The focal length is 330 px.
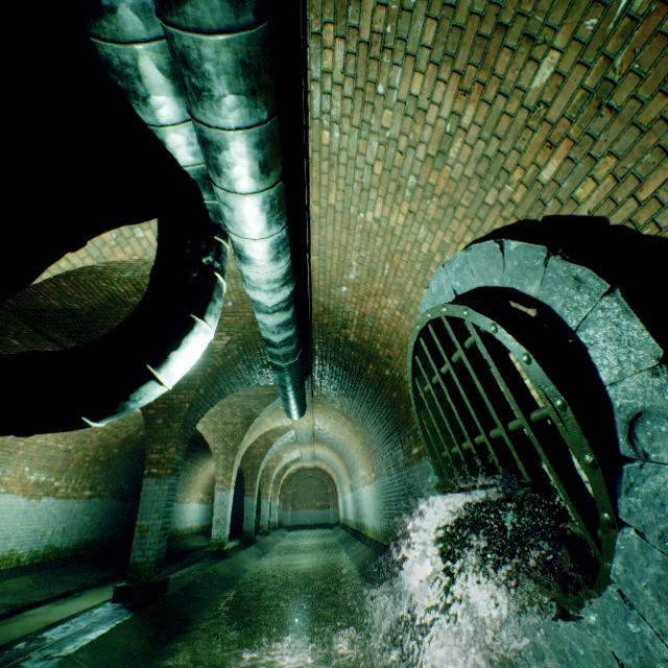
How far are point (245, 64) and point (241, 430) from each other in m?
10.6

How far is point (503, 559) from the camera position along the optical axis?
3.08 metres

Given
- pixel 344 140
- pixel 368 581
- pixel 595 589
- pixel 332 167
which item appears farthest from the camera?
pixel 368 581

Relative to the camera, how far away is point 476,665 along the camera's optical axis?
119 inches

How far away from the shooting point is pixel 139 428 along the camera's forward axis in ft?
40.9

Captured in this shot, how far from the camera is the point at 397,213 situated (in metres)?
3.59

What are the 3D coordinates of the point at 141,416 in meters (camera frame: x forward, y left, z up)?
(11.72, 6.76, -2.91)

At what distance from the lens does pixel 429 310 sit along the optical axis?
3148mm

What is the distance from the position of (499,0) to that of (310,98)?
152 centimetres

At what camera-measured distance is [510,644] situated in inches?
107

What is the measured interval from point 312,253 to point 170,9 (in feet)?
10.1

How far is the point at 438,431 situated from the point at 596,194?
2.63 meters

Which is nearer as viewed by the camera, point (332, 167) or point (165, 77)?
point (165, 77)

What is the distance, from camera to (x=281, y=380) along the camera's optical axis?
6535mm

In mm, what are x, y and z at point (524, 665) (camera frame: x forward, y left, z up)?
(2545, -1451, -2525)

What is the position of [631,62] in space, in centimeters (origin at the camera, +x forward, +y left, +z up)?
(167, -149, 136)

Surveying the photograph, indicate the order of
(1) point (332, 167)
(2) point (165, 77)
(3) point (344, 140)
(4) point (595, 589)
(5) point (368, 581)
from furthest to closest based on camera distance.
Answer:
1. (5) point (368, 581)
2. (1) point (332, 167)
3. (3) point (344, 140)
4. (2) point (165, 77)
5. (4) point (595, 589)

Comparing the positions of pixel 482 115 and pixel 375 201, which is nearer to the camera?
pixel 482 115

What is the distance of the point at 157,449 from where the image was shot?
640 cm

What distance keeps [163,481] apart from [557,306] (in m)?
6.78

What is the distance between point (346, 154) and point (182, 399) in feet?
18.0

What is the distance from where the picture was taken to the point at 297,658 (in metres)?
4.21
